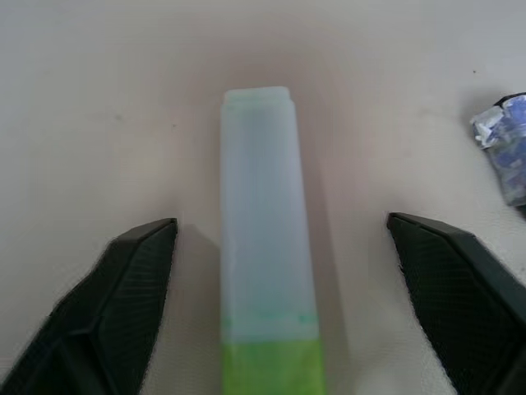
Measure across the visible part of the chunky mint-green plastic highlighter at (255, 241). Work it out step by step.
Real size ≈ 2.2 cm
Edge pixels: (222, 243), (308, 240)
Size in the image = √((308 - 222)² + (243 - 240)²) = 86 px
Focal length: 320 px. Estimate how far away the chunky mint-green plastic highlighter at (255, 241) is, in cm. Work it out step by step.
Distance = focal length × real size / size in the image = 320 × 2.2 / 86 = 8.2 cm
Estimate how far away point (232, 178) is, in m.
0.089
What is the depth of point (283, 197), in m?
0.086
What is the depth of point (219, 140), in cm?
10.9
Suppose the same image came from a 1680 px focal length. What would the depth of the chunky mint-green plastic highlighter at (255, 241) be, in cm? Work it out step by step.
Distance = focal length × real size / size in the image = 1680 × 2.2 / 86 = 43.0 cm
